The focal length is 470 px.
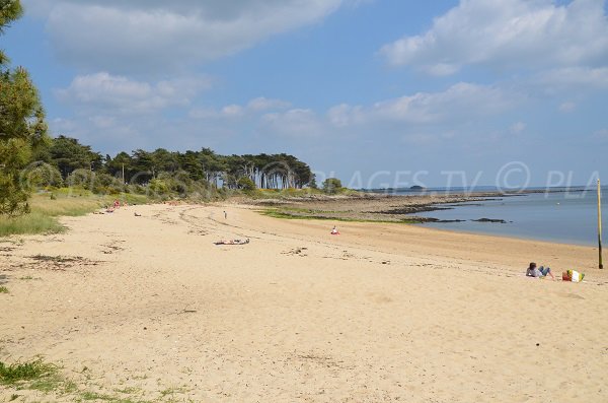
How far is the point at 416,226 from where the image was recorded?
4009 cm

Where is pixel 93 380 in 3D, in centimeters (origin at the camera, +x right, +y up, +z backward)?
(-262, -222, -581)

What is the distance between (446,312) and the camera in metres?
10.2

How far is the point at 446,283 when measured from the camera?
1298cm

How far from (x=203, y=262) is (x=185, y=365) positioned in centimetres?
949

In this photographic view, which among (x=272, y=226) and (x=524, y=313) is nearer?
(x=524, y=313)

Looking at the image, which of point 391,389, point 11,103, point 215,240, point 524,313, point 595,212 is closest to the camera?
point 391,389

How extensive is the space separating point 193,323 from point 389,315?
4.05 metres

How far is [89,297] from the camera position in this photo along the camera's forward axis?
10500mm

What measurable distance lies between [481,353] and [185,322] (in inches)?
210

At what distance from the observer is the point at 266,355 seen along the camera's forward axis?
7.23m

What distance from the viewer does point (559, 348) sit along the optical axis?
7.97 m

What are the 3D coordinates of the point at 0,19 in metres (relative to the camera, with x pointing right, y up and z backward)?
(-5.47, 3.27, -8.41)

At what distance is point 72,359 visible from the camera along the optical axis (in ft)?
21.5

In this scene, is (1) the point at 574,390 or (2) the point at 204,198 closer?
(1) the point at 574,390

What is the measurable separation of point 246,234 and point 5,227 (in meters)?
12.2

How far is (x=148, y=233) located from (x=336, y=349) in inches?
729

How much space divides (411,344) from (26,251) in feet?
44.6

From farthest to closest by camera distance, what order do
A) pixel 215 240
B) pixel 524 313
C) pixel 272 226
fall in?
1. pixel 272 226
2. pixel 215 240
3. pixel 524 313

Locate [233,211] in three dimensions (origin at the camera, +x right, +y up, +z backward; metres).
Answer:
(-7.90, -1.14, -52.28)

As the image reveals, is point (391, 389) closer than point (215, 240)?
Yes

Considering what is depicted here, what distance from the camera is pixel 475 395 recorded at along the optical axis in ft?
19.6

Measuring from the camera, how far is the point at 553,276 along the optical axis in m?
15.4
